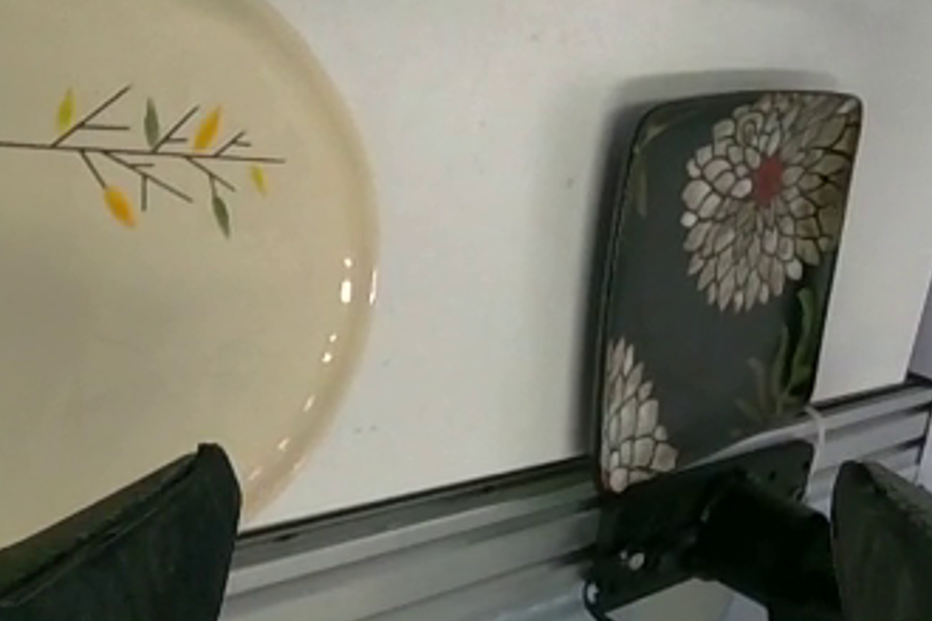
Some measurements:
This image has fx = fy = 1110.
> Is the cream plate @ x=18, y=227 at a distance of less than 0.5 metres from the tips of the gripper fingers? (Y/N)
Y
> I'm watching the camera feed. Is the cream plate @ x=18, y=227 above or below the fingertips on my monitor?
above
